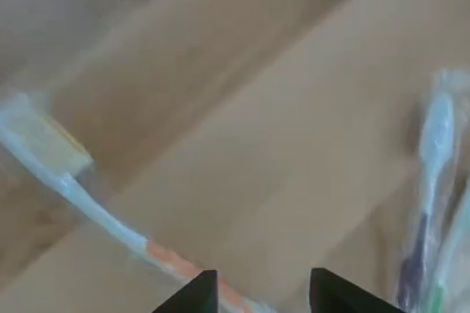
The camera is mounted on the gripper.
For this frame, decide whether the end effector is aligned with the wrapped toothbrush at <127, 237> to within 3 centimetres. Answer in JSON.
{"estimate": false}
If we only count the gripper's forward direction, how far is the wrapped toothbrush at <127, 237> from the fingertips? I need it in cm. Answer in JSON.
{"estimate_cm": 4.2}
